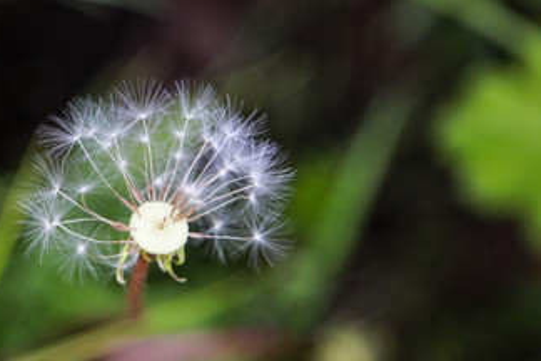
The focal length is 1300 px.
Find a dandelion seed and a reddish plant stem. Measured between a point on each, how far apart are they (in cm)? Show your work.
Dandelion seed: pixel (156, 183), depth: about 19.3 cm
Reddish plant stem: pixel (137, 288), depth: about 19.3 cm
Difference across the image: about 1.6 cm
Depth difference = 19.3 - 19.3 = 0.0 cm
Distance = sqrt(difference across the image^2 + depth difference^2) = sqrt(1.6^2 + 0.0^2) = 1.6 cm
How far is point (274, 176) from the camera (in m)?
0.190
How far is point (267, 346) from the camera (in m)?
0.279
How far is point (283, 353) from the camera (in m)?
0.283
